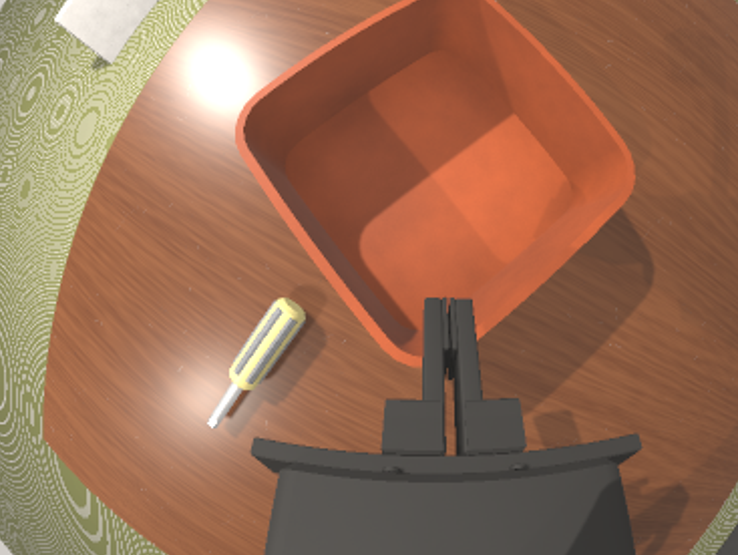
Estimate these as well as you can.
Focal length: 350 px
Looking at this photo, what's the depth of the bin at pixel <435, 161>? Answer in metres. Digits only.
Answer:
0.240
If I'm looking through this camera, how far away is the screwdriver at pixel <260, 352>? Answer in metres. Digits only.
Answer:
0.234
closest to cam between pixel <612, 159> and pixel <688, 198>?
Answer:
pixel <612, 159>
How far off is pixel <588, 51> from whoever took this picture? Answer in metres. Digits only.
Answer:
0.225
